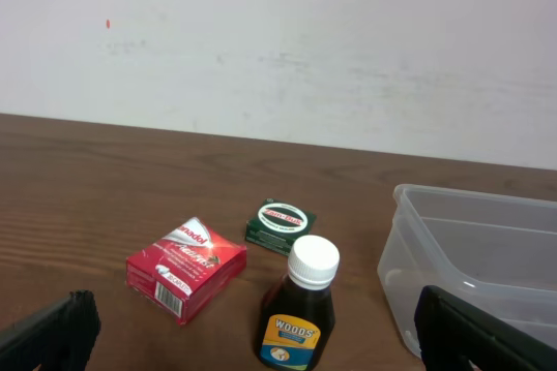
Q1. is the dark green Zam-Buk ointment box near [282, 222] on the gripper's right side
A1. Yes

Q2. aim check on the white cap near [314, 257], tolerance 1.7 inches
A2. No

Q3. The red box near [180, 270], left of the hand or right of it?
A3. Left

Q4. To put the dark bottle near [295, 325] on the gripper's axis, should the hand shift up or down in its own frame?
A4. Down

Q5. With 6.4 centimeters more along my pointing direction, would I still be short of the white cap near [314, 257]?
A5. Yes

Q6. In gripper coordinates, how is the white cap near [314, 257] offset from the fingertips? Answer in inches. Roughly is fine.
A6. Right by 2 inches / down by 2 inches / forward by 4 inches

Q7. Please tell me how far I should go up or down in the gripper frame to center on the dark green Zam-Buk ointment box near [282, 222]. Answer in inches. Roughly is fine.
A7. Down by 5 inches

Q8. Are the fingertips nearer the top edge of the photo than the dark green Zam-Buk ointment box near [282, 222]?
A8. No

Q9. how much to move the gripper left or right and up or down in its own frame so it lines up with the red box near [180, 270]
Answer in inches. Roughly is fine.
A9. Left by 2 inches / down by 5 inches

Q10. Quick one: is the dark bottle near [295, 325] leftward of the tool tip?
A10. No

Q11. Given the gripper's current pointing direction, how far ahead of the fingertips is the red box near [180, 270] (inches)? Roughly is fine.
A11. 6 inches

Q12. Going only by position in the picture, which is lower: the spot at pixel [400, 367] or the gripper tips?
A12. The spot at pixel [400, 367]

